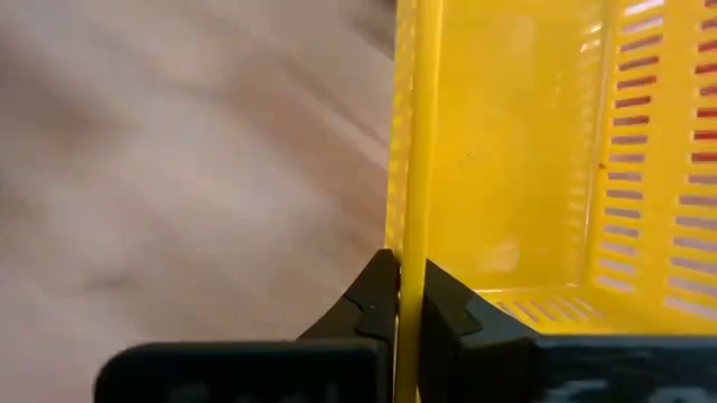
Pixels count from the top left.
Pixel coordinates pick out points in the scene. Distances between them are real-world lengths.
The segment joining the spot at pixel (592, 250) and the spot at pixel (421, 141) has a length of 15 centimeters.
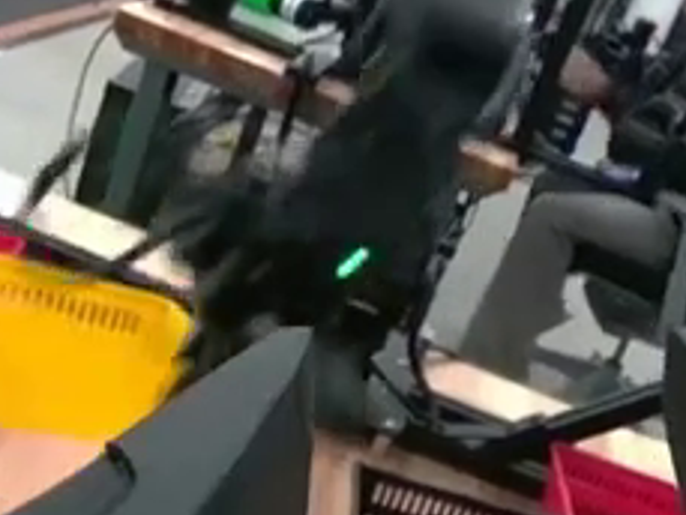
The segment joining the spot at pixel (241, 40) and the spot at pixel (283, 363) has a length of 181 centimeters.
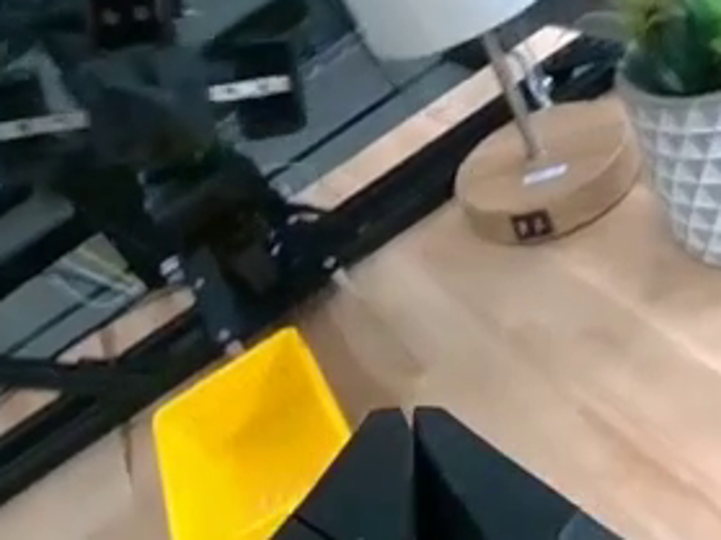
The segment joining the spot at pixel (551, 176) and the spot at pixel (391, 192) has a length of 18 centimeters.
